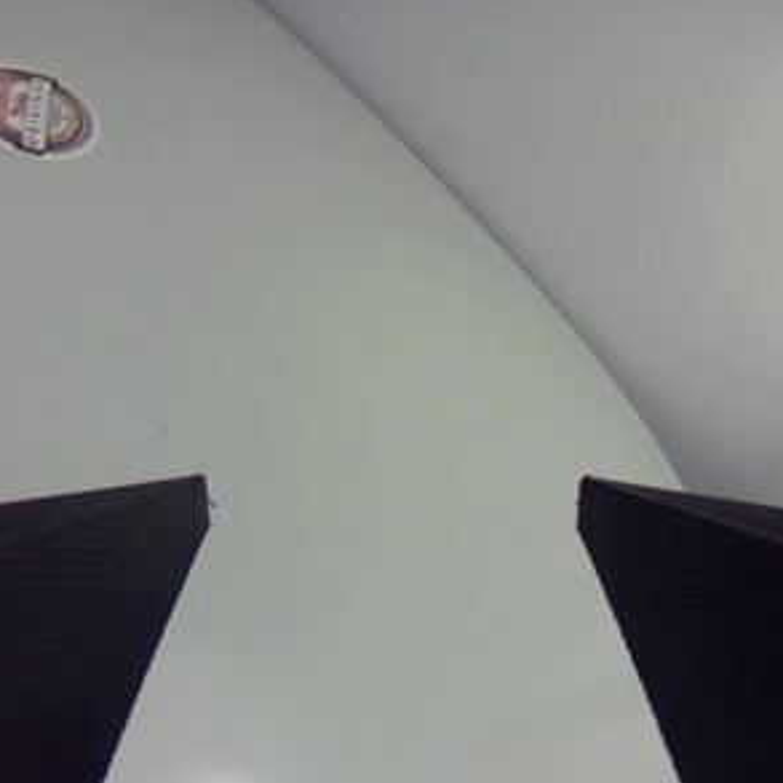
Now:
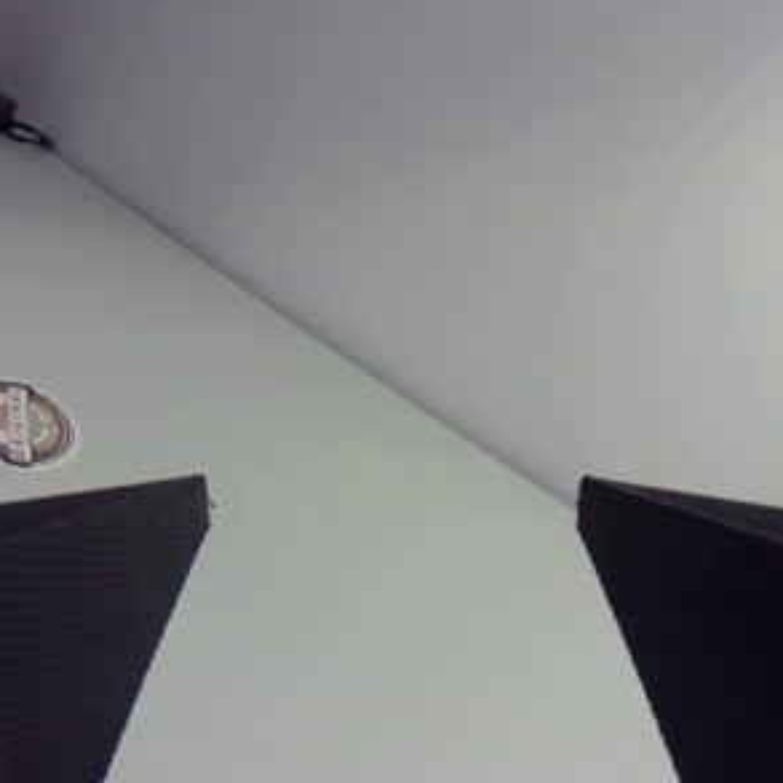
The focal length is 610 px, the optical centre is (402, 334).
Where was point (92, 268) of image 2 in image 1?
out of view
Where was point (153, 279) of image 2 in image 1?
[195, 0]
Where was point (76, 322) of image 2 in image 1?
[111, 26]
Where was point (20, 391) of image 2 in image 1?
[43, 83]
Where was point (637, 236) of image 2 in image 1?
[697, 70]
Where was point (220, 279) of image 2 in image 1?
[263, 13]
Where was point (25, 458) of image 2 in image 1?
[38, 146]
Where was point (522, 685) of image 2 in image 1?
[492, 468]
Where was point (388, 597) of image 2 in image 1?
[382, 346]
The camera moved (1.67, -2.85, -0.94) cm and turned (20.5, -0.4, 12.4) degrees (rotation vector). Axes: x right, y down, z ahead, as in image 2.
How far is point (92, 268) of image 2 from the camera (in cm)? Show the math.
Match in image 1: out of view, so can't triangulate
Depth by eye ~ 63.8 cm
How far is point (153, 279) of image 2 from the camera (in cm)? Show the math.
Match in image 1: (195, 0)
Lens distortion: too large to triangulate
Depth by eye ~ 72.0 cm
